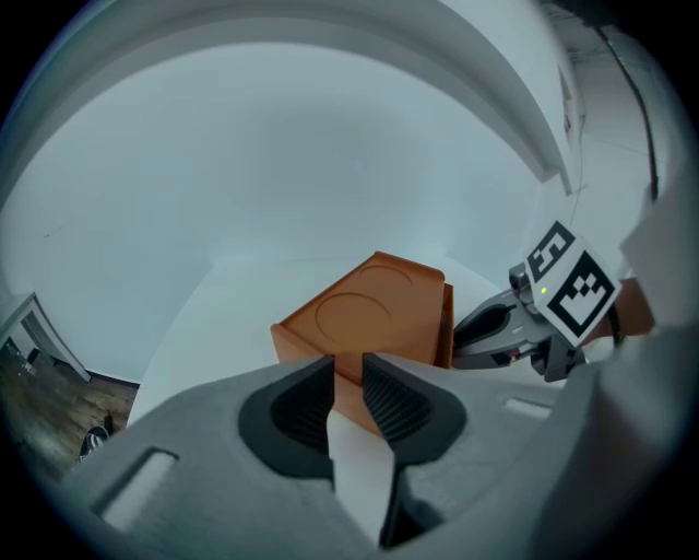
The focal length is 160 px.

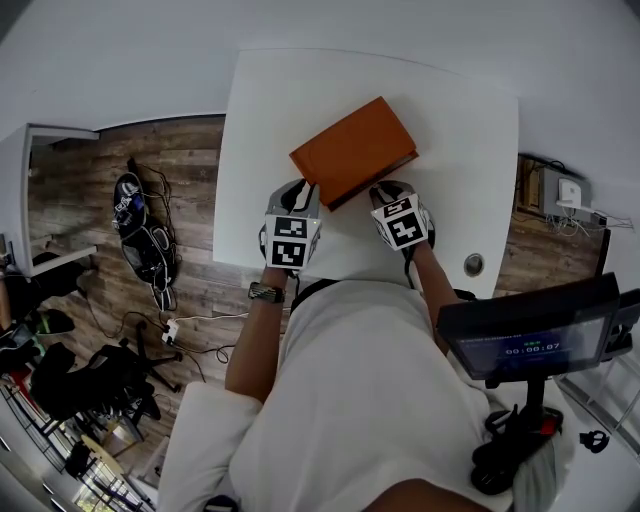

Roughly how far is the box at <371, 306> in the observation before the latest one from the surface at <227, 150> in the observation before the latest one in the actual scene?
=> 443 mm
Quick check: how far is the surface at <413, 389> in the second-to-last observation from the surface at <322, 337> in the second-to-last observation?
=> 100 mm
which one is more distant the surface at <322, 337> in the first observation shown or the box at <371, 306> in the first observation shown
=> the box at <371, 306> in the first observation shown
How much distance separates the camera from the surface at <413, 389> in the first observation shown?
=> 64 mm
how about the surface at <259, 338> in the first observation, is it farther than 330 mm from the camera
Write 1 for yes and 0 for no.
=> 0
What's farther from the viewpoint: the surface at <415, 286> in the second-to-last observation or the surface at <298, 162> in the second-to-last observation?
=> the surface at <298, 162> in the second-to-last observation
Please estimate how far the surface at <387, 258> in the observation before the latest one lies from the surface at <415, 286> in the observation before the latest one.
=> 82 mm
